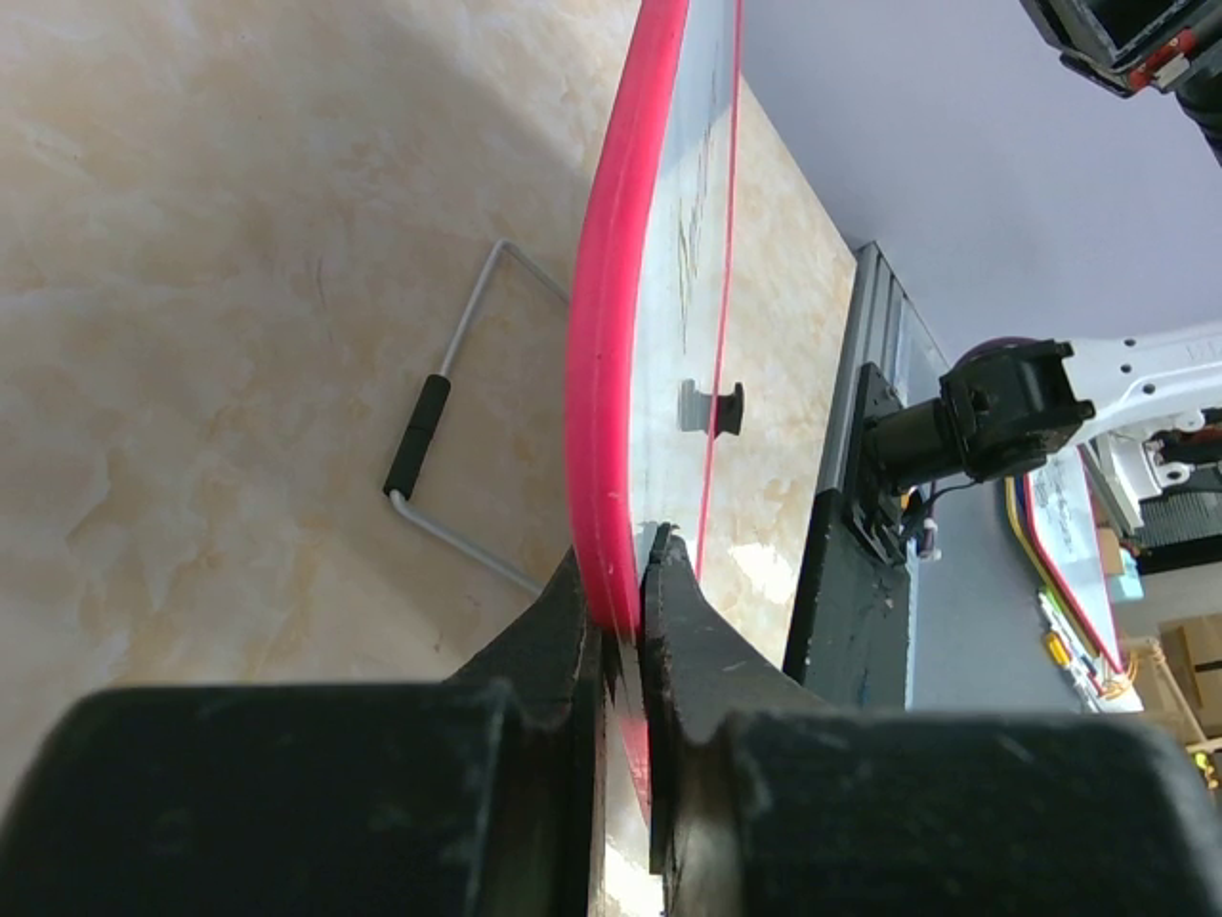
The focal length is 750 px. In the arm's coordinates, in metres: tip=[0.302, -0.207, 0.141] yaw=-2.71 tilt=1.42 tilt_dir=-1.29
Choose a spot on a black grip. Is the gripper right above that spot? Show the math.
Black grip: at (417, 438)
Spot straight below the gripper: (338, 657)
Offset right in the image ≈ 0.013 m
Offset up in the image ≈ 0.080 m
Image right, in the arm's axes = (cos(yaw), sin(yaw)) = (cos(-2.71), sin(-2.71)) = (-0.908, -0.418)
Image up, in the arm's axes = (-sin(yaw), cos(yaw)) = (0.418, -0.908)
Move = offset right × image right + offset up × image up = 0.013 × (-0.908, -0.418) + 0.080 × (0.418, -0.908) = (0.022, -0.078) m
New position = tip + move = (0.302, -0.207) + (0.022, -0.078) = (0.324, -0.285) m
Distance to move = √(0.022² + (-0.078)²) = 0.081 m
Lined up (within 0.02 m)? 0.081 ≥ 0.02, so no
